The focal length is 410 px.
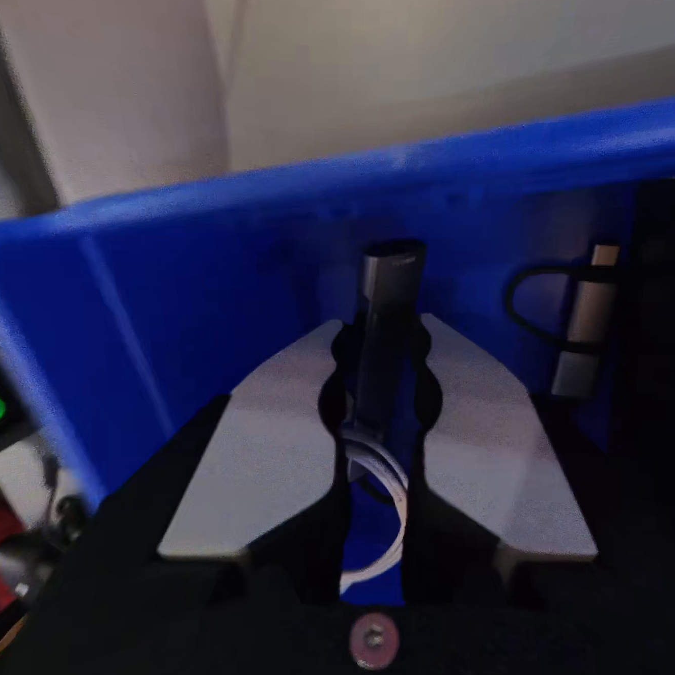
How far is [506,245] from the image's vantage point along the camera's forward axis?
0.143 metres

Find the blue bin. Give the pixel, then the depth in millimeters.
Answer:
(209,289), 144 millimeters

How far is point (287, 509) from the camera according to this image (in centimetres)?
6.8

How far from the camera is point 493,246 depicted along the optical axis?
5.69 inches

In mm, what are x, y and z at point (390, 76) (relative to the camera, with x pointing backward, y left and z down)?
(-139, -18, -86)

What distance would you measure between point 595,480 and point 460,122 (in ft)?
0.388

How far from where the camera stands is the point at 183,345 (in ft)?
0.444

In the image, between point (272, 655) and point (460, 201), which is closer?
point (272, 655)

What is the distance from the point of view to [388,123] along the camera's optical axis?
0.145m

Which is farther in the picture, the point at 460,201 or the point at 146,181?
the point at 146,181

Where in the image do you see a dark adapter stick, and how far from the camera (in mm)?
(387,332), 136 mm

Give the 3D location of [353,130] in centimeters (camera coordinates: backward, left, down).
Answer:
(-15.0, -0.7, -7.4)

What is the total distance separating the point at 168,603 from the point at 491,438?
0.060 metres

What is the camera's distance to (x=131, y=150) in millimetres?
188

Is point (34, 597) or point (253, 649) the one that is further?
point (34, 597)

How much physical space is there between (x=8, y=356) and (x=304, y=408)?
0.068 meters

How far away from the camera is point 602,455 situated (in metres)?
0.072

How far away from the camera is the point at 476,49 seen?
126 mm
